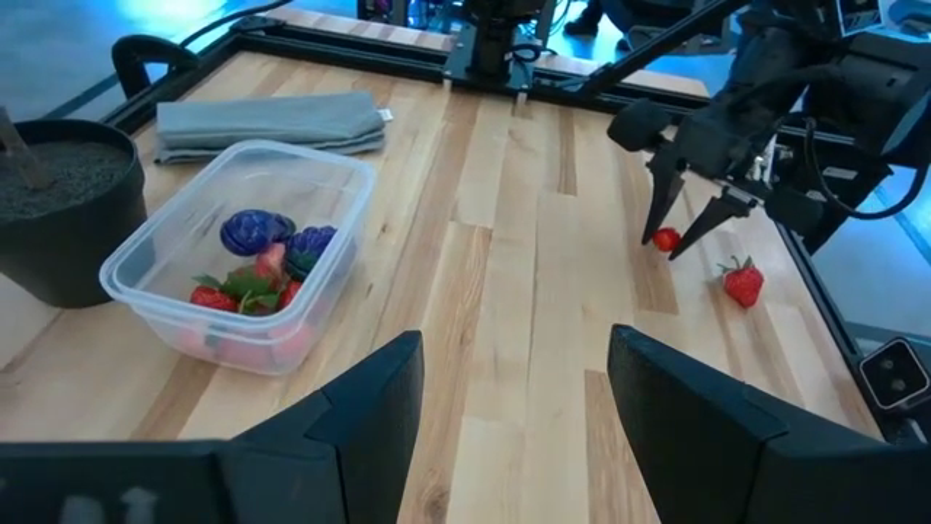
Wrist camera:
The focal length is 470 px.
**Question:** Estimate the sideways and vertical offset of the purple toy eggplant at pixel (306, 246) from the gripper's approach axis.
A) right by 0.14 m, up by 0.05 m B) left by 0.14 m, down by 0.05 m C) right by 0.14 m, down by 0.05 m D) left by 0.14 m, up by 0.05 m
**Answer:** B

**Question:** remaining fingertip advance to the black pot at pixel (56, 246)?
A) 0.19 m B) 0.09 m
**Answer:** A

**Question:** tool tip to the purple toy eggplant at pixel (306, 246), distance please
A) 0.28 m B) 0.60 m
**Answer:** A

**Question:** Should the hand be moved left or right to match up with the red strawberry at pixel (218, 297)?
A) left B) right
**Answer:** A

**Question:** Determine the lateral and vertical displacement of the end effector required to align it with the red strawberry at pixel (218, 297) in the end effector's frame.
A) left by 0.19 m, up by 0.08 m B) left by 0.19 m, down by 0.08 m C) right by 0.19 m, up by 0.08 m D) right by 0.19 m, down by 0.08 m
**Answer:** B

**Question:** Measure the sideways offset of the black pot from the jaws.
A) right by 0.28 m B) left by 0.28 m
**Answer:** B

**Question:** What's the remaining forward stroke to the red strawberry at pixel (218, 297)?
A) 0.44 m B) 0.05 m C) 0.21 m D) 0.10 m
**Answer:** C

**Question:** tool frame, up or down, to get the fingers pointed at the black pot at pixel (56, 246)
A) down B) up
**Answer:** A

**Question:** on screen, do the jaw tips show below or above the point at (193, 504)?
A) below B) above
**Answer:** B

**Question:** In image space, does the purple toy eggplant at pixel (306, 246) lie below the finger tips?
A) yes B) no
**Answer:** B

